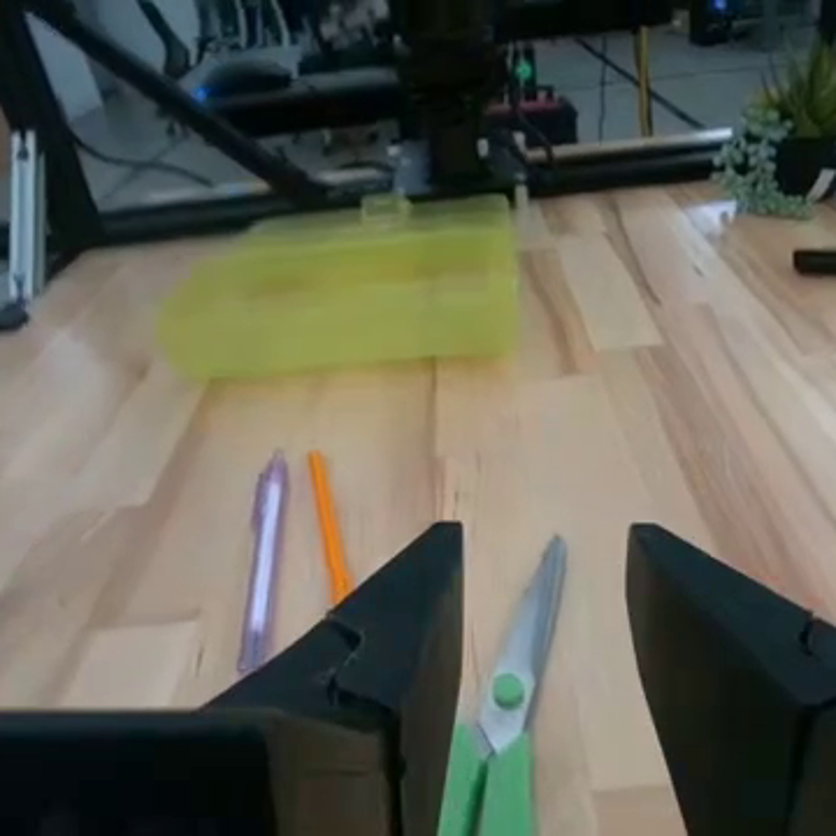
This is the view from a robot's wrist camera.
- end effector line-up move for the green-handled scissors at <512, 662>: 1 mm to the left, 112 mm down
